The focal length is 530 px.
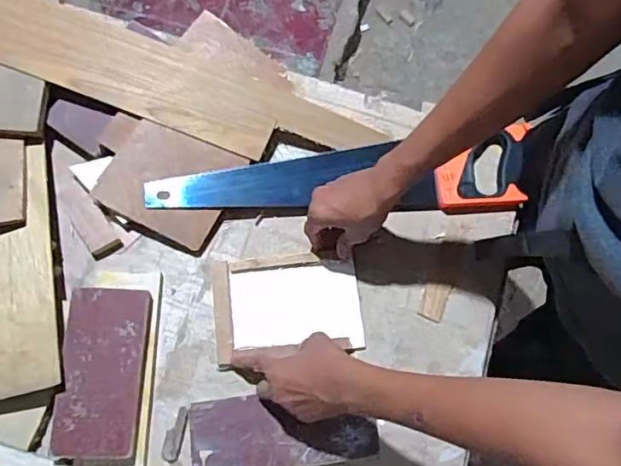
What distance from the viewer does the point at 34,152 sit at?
0.701 metres

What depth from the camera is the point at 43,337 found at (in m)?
0.628

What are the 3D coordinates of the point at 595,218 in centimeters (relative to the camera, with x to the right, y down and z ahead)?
(21.2, -1.1, 39.4)

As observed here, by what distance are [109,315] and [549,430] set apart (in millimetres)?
495

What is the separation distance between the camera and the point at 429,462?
0.650 m

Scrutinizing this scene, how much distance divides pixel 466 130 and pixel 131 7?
4.220 feet

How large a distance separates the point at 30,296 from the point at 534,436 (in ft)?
1.859

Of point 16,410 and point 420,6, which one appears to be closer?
point 16,410

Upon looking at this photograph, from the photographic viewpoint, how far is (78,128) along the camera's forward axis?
0.712m

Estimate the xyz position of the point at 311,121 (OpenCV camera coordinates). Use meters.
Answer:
(0.002, -0.155, 0.740)

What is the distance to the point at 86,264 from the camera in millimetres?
690

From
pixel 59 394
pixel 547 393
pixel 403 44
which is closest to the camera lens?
pixel 547 393

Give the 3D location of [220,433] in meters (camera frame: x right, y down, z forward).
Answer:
(-0.106, 0.236, 0.626)

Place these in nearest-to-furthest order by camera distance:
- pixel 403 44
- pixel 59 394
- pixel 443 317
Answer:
pixel 59 394 → pixel 443 317 → pixel 403 44

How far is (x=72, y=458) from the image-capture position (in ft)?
2.003

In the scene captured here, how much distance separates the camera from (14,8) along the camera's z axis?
2.323 ft

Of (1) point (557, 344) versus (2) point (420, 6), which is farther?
(2) point (420, 6)

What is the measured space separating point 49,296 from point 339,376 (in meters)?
0.372

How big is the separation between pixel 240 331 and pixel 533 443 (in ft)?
1.268

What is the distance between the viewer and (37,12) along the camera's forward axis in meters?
0.712

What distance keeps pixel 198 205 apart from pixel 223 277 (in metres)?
0.101

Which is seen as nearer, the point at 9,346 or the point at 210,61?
the point at 9,346

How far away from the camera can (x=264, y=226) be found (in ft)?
2.346
